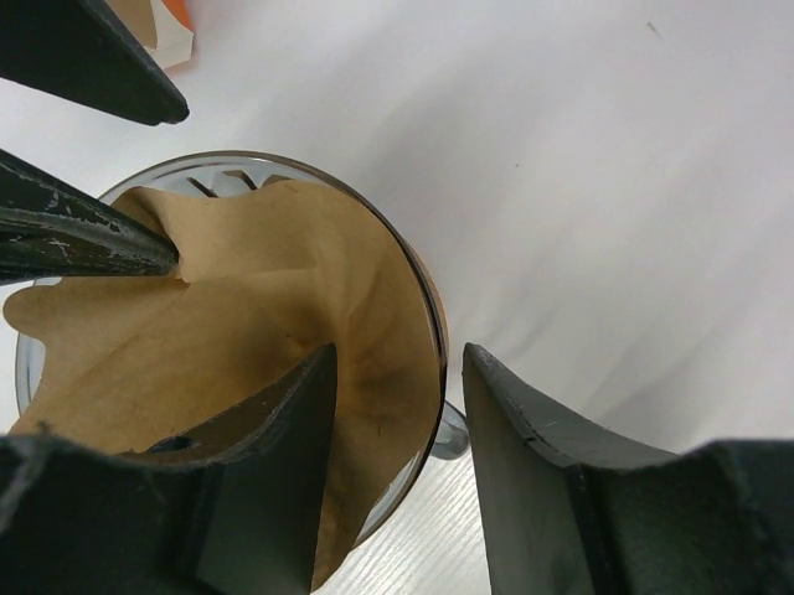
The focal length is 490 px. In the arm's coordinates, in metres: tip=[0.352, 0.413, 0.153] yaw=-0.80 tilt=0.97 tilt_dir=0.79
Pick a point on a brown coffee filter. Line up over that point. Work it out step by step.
Brown coffee filter: pixel (290, 269)
Going straight down, the gripper lands at: (398, 355)
Gap right in the picture ≈ -0.029 m
Gap up in the picture ≈ 0.024 m
Picture right, in the arm's axes = (cos(yaw), sin(yaw)) = (cos(-0.80), sin(-0.80)) = (0.697, -0.717)
Picture up, in the arm's axes = (-sin(yaw), cos(yaw)) = (0.717, 0.697)
Move = gap right × picture right + gap up × picture up = -0.029 × (0.697, -0.717) + 0.024 × (0.717, 0.697) = (-0.003, 0.038) m
Target = tip + move = (0.352, 0.413) + (-0.003, 0.038) = (0.349, 0.451) m
Distance to move = √((-0.003)² + 0.038²) = 0.038 m
Lined up before the move (within 0.02 m)? 0.038 ≥ 0.02, so no
